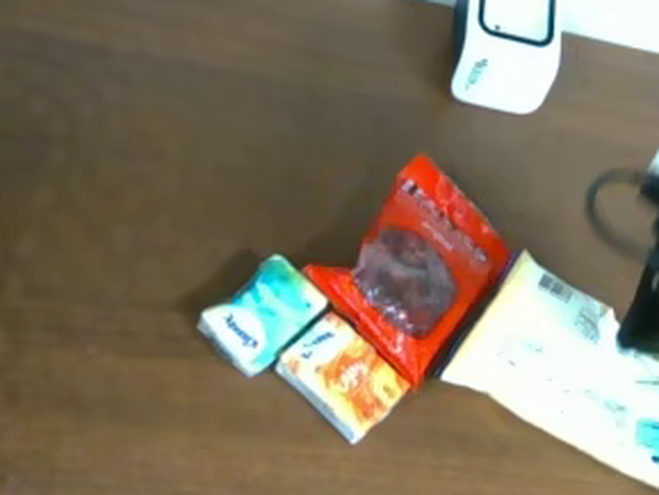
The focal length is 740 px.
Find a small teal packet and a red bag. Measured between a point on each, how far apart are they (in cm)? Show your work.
Small teal packet: at (279, 302), depth ≈ 49.5 cm
Red bag: at (432, 254), depth ≈ 54.4 cm
Offset across the image ≈ 11.0 cm
Depth offset = 54.4 - 49.5 = 4.9 cm
Distance = √(offset across the image² + depth offset²) = √(11.0² + 4.9²) = 12.0 cm
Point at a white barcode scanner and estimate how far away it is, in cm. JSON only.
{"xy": [507, 23], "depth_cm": 65.4}
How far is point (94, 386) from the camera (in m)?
0.465
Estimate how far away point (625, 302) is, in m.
0.617
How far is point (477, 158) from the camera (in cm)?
65.5
